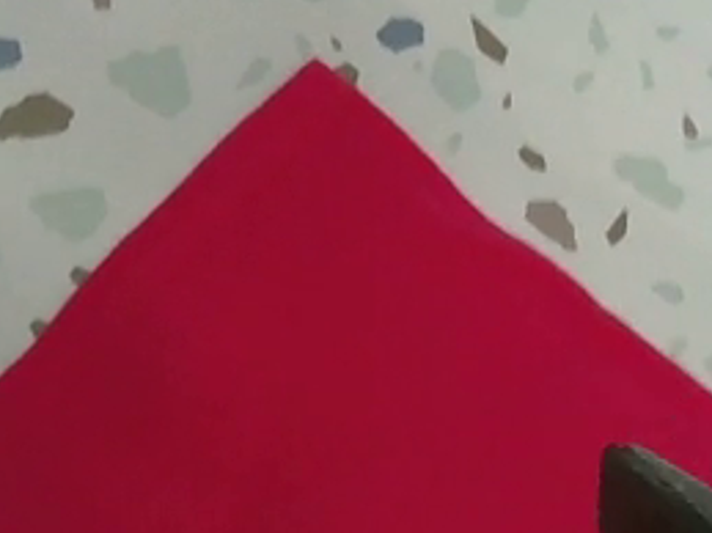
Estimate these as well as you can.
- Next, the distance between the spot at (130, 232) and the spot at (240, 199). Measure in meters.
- 0.036 m
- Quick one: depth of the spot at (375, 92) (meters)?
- 0.355 m
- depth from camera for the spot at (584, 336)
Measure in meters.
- 0.340 m
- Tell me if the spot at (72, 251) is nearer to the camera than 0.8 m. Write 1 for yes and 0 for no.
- 1
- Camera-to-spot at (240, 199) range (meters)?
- 0.341 m
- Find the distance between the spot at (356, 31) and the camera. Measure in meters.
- 0.360 m
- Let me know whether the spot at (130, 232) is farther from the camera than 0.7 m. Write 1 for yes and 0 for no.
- 0
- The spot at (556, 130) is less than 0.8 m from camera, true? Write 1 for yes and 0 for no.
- 1
